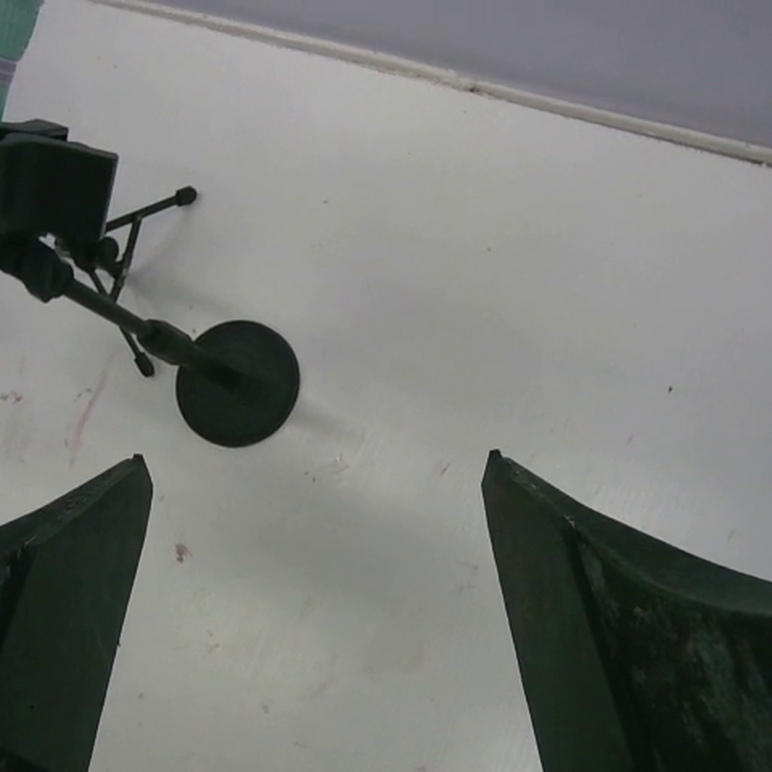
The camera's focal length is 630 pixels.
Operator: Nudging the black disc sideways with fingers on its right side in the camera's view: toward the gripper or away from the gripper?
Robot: away from the gripper
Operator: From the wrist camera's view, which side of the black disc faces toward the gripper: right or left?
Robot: right
